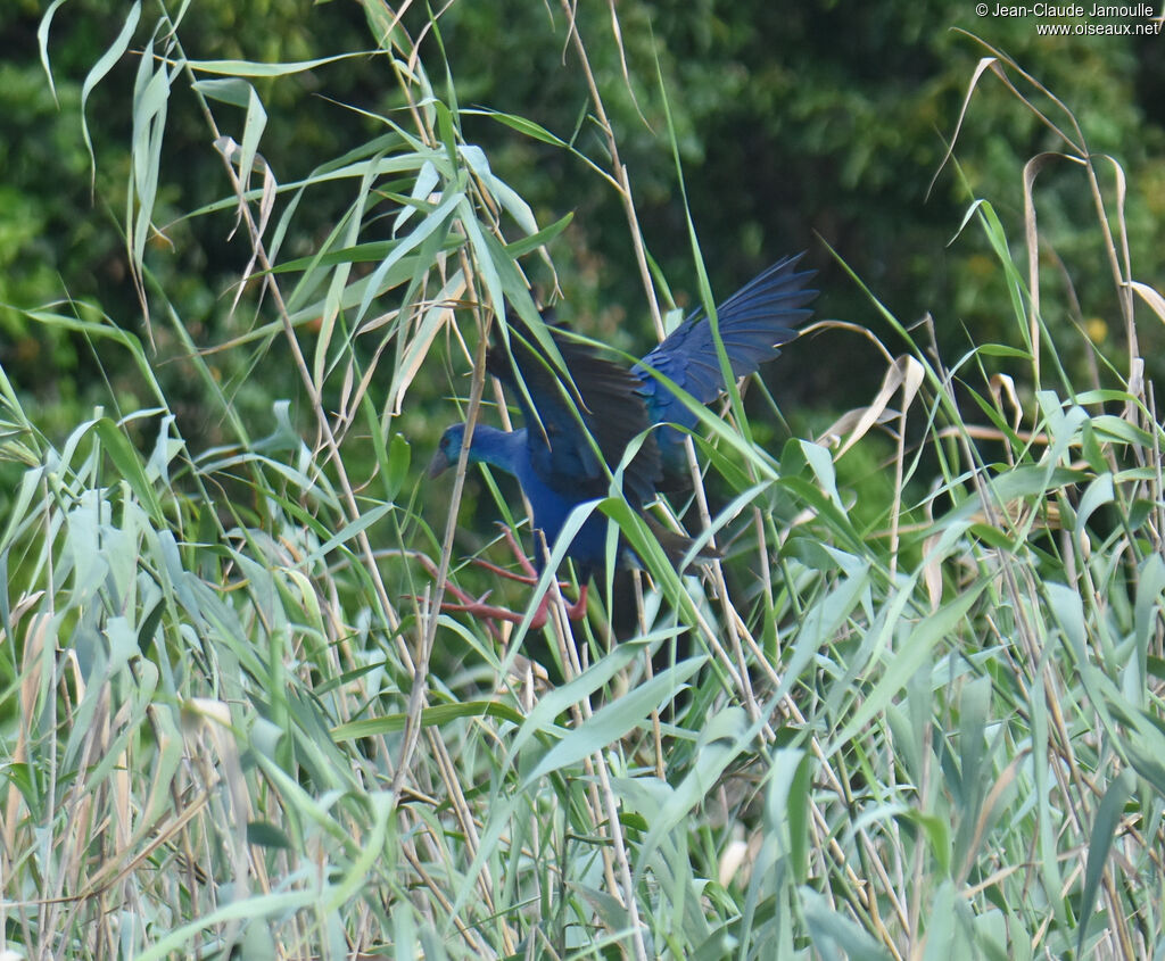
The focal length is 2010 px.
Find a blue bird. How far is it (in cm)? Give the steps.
Position in the image: (618, 420)
Opposite edges: (446, 609), (814, 273)
Size in pixels = sqrt((814 - 446)^2 + (609 - 273)^2) = 498 px
Actual size: about 43.0 cm
Depth = focal length * actual size / size in pixels = 2010 * 43.0 / 498 = 173.6 cm
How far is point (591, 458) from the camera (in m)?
1.687
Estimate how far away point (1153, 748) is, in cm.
130.9
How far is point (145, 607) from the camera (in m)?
1.433
